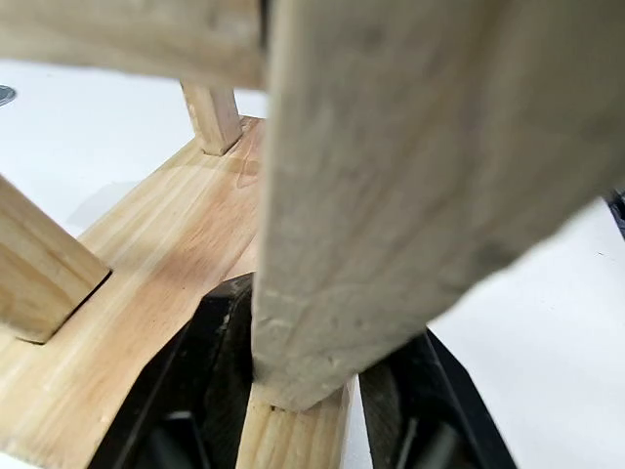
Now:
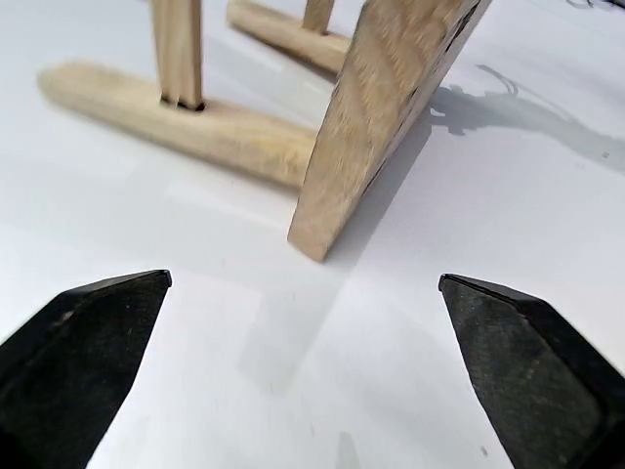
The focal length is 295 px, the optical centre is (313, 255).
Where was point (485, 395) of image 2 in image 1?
on the gripper
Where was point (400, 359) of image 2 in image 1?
out of view
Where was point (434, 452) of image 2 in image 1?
out of view
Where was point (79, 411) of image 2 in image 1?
on the gripper
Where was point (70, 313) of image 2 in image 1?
on the gripper
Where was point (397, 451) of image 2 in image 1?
out of view
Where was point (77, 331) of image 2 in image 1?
on the gripper
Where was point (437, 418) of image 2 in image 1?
out of view
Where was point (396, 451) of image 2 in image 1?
out of view
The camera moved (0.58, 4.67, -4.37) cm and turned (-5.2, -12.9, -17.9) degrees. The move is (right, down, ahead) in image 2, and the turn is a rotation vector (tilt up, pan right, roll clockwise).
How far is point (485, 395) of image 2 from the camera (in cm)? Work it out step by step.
In image 1: it moves with the camera, so can't triangulate
Depth by eye ≈ 7.5 cm
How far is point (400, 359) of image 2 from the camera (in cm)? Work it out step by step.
In image 1: out of view, so can't triangulate
Depth by eye ≈ 15.2 cm
